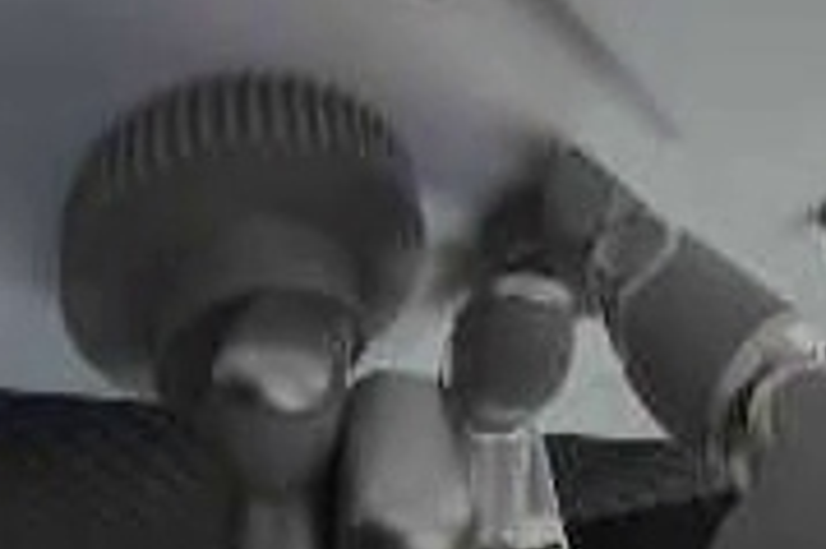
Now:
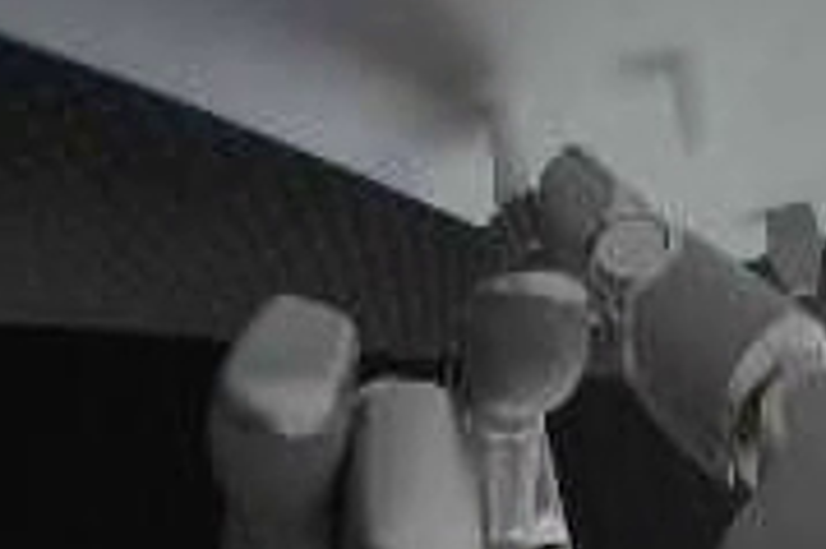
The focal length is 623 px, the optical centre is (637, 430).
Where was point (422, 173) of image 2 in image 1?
[555, 422]
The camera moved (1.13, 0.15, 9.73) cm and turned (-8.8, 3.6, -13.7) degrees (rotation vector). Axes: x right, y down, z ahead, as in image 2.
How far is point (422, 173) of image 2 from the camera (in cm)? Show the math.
Match in image 1: (555, 422)
Lens distortion: too large to triangulate
Depth by eye: about 14.3 cm
